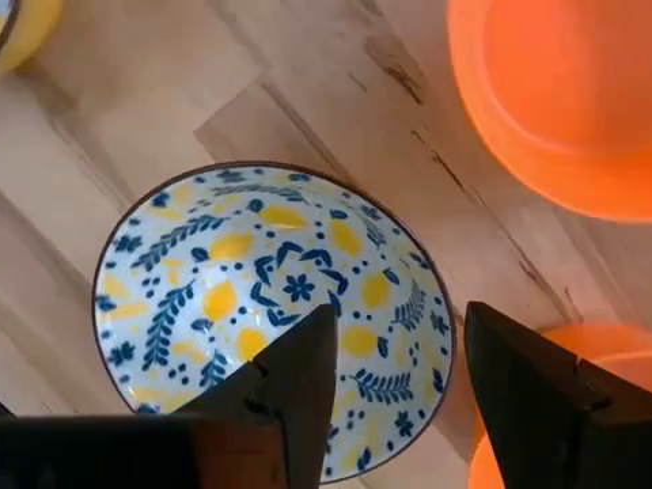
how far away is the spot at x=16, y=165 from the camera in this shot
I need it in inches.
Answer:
Somewhere near 8.1 inches.
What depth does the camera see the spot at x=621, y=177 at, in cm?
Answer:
It's about 14.6 centimeters away.
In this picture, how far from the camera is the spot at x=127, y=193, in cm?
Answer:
Roughly 20.2 centimeters.
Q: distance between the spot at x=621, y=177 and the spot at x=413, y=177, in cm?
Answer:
Around 7.6 centimeters.
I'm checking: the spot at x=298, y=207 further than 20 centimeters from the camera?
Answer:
no
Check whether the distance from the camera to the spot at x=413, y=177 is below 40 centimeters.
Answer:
yes
